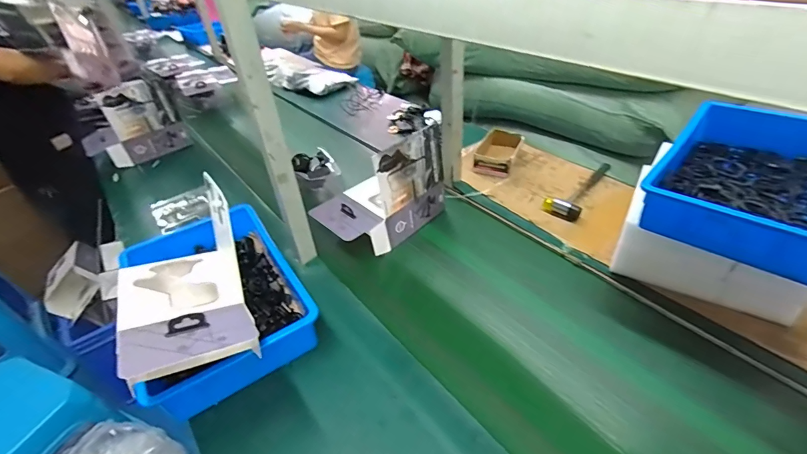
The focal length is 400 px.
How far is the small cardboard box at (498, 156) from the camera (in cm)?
114.3
